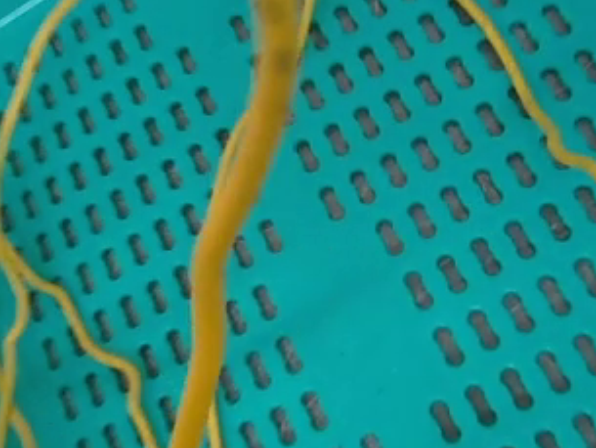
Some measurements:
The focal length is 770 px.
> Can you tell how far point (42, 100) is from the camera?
~233 millimeters
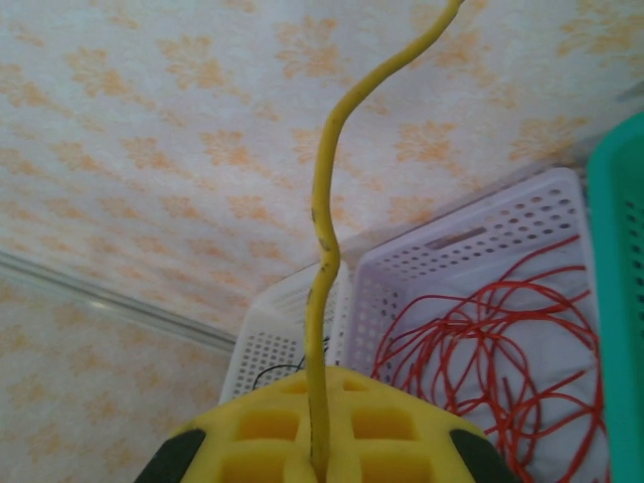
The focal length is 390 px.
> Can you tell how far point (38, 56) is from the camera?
~325 millimeters
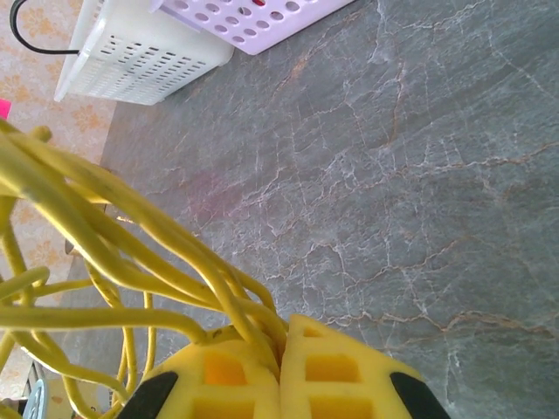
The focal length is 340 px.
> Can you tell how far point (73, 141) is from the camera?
~676 millimeters
